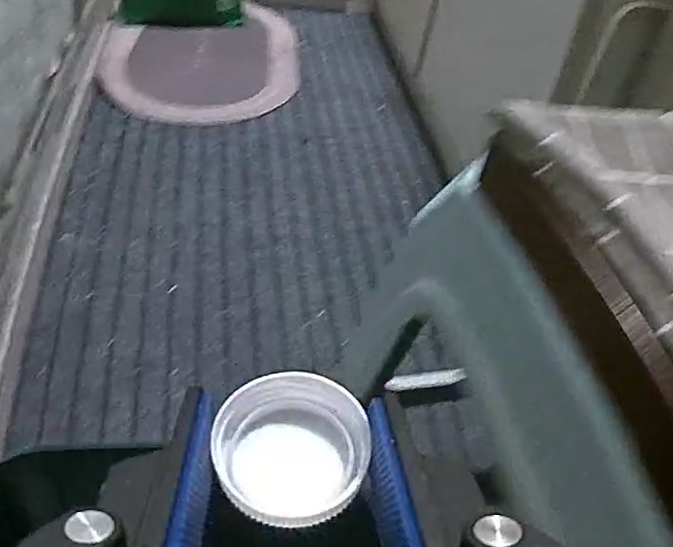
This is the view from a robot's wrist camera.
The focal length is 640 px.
Locate the oval mat and estimate the distance from the camera (centimeters). -> [197, 74], 113 centimetres
which is deeper the white plastic cap or the point at [5, 38] -> point at [5, 38]
